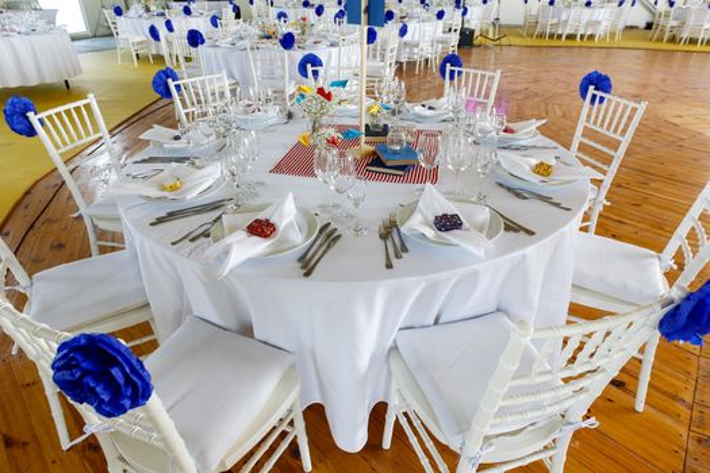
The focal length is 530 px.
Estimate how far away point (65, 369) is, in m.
1.00
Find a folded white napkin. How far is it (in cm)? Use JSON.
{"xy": [169, 176], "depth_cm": 188.6}
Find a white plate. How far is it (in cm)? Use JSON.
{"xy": [419, 237], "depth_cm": 151.7}
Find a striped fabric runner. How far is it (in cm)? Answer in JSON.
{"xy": [306, 164], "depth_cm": 205.9}
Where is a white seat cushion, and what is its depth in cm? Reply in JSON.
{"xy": [460, 368], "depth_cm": 150.1}
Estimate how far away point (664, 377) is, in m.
2.16
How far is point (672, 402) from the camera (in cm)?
205.3
